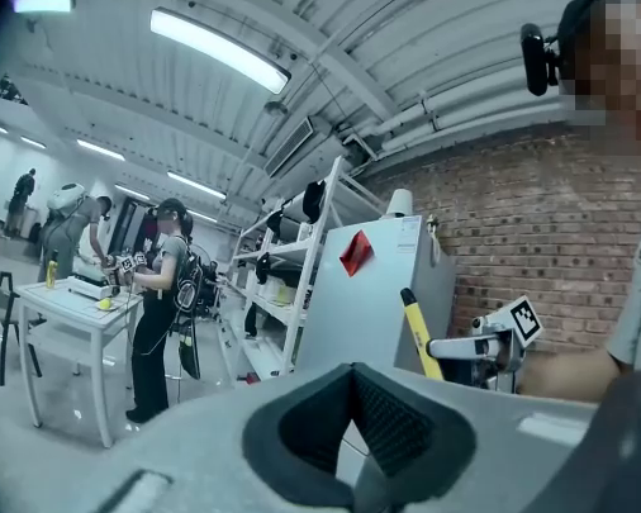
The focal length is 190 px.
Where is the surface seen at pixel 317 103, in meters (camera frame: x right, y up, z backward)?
(-0.082, 1.528, -1.668)

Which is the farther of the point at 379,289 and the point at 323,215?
the point at 323,215

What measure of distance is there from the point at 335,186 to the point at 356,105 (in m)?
1.160

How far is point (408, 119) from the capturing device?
1.129 metres

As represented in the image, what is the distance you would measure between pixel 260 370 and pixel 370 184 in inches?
75.76

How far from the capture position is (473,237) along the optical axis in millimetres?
905

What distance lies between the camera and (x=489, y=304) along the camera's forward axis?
0.724m

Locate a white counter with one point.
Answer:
(69,303)

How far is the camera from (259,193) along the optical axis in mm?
4012

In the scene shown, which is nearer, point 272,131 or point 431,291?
point 431,291

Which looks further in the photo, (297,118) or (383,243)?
(297,118)

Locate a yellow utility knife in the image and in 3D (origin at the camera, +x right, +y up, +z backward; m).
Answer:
(416,331), at (0.130, -0.103, -0.228)

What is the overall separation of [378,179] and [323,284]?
1.430m

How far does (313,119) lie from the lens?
166.1 cm

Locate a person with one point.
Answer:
(157, 313)

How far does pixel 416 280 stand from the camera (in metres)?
0.563

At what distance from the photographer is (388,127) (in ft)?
4.164

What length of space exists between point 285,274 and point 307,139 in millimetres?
1464

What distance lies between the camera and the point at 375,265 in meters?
0.672

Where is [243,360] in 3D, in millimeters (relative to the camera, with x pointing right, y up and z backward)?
(-754, -960, -1636)
